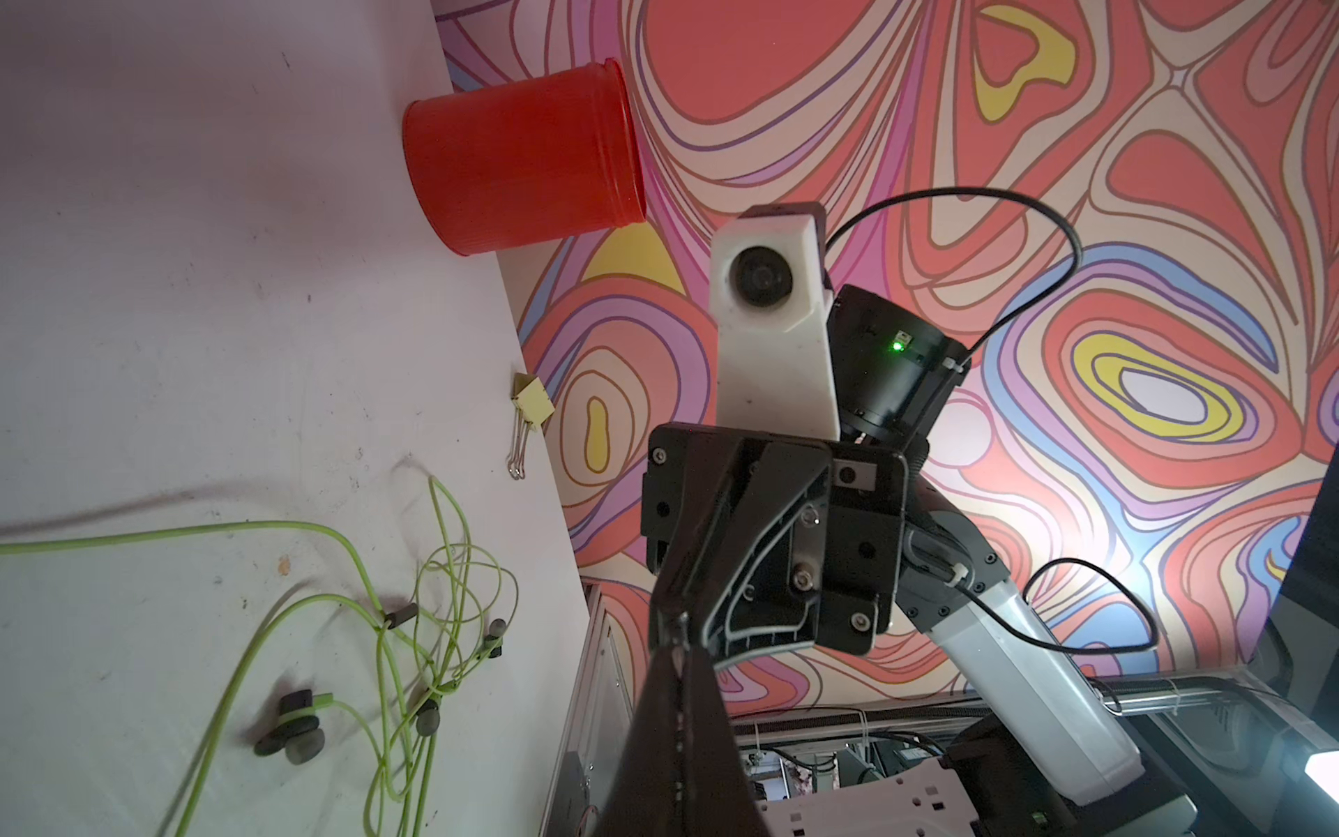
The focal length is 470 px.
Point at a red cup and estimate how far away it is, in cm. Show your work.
Location: (523, 161)
Endpoints: (413, 186), (634, 138)
Apparent span = √((634 - 413)² + (186 - 138)²) = 226 px
True span ≈ 15.8 cm
Depth = focal length × true span / apparent span = 470 × 15.8 / 226 = 32.9 cm
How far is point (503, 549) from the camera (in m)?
0.388
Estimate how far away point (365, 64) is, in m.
0.290
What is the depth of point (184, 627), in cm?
15.7
